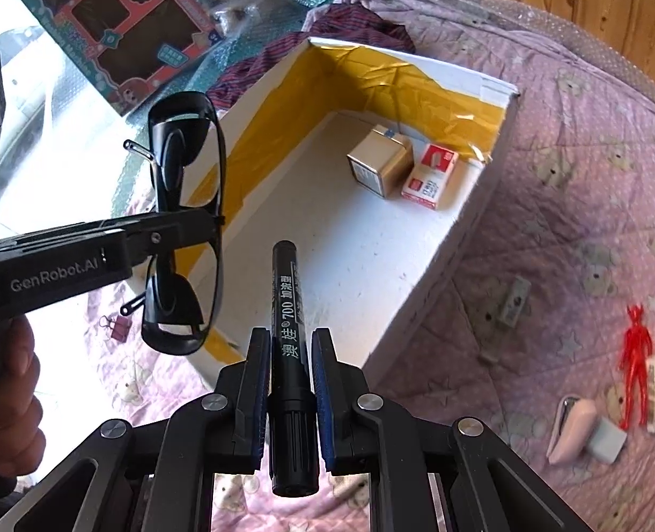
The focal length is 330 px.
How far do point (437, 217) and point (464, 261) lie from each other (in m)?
0.05

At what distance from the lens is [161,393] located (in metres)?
0.31

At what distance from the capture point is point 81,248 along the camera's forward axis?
0.280ft

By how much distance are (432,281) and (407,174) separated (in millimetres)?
168

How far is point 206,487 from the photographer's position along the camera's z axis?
5.4 centimetres

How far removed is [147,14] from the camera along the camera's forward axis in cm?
45.3

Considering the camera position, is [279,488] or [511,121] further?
[511,121]

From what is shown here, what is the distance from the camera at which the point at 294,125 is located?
351 millimetres

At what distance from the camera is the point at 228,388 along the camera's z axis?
0.09 metres

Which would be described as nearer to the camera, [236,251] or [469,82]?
[469,82]

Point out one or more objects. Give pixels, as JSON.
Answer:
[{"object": "pink bear-print quilt", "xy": [586, 198]}, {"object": "grey block", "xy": [608, 442]}]

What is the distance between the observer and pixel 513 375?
0.796 ft

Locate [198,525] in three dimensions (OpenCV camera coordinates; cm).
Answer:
(-2.1, 4.7, 4.2)

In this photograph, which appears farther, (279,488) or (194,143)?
(194,143)

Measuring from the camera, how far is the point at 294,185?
36.8 centimetres

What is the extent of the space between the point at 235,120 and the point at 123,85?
0.49 meters

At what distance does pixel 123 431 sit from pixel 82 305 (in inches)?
17.88

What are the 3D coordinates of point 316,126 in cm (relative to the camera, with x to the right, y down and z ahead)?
(-1.0, -17.0, 38.1)
